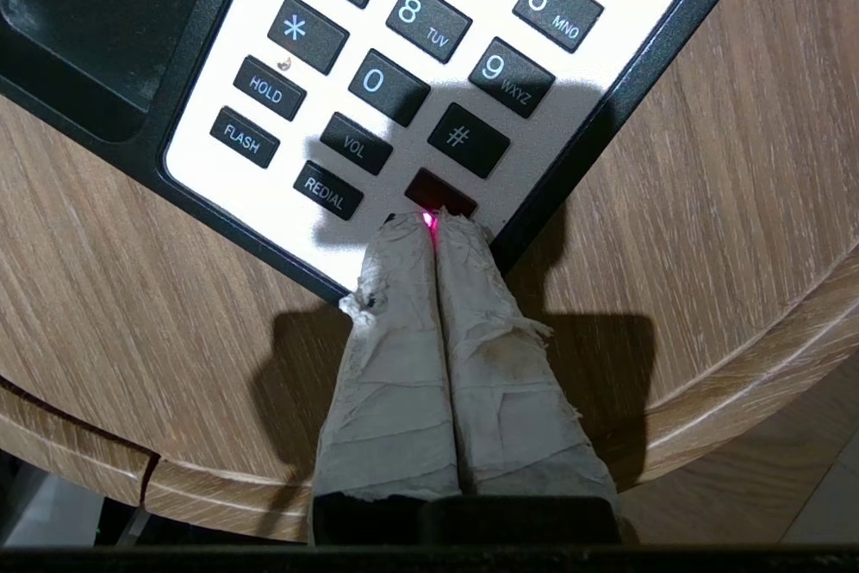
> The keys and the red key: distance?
2.6 cm
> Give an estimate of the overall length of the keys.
1.5 cm
